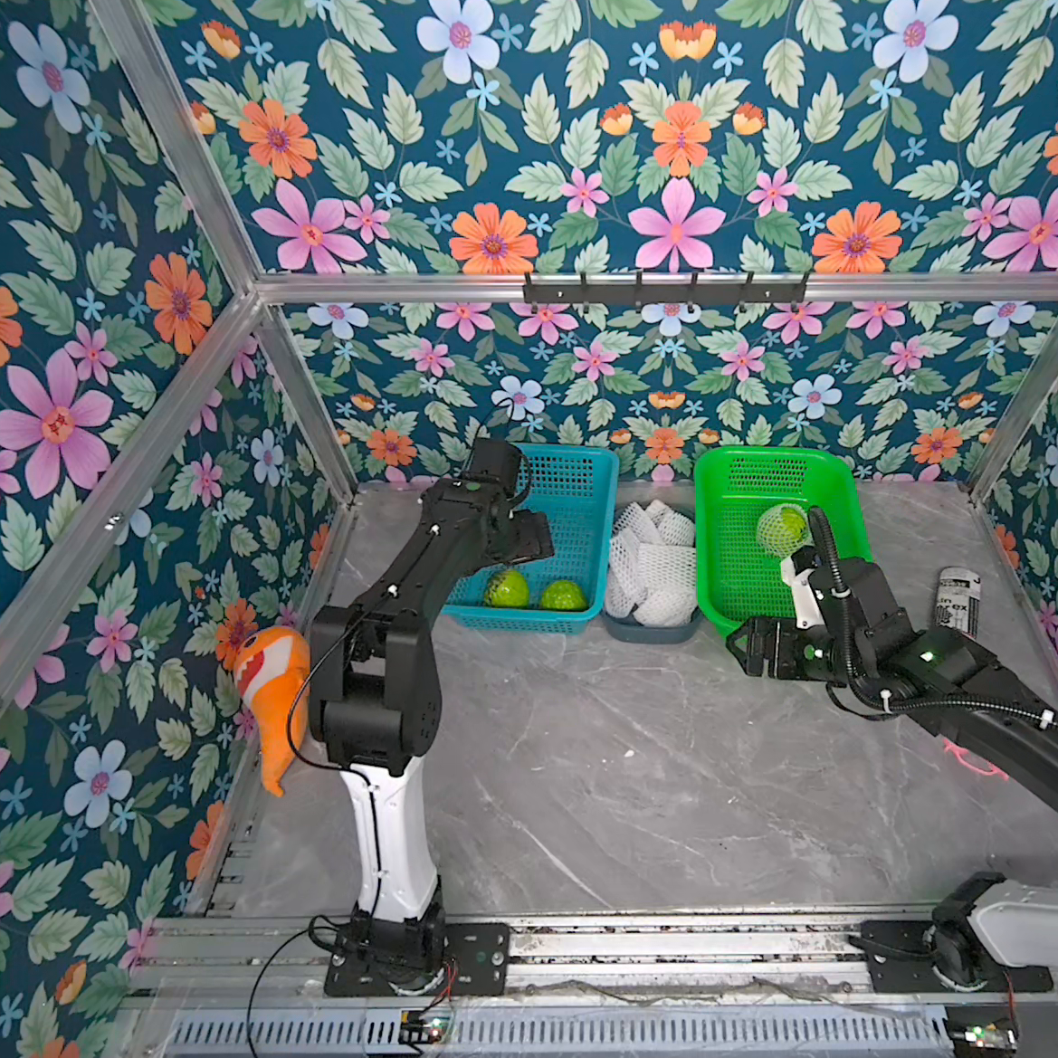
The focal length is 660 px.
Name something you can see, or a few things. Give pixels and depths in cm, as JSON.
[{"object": "grey bin of nets", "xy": [620, 630], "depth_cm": 101.1}, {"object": "black hook rail", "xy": [638, 291], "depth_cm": 93.5}]
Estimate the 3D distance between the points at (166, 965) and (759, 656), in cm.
76.9
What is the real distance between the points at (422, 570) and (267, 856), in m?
0.507
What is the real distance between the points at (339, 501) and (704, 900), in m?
0.940
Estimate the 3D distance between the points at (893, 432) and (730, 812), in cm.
71.5
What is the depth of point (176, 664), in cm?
83.2
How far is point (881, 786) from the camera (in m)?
0.880
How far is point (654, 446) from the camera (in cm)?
119.7
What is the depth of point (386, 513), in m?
1.211
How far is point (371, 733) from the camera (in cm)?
54.3
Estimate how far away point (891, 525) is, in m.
1.170
